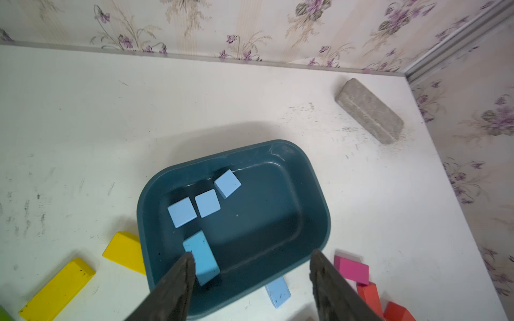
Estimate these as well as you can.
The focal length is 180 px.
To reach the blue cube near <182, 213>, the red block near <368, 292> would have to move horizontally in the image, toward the left.
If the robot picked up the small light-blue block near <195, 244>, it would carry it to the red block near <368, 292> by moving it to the right in the frame.
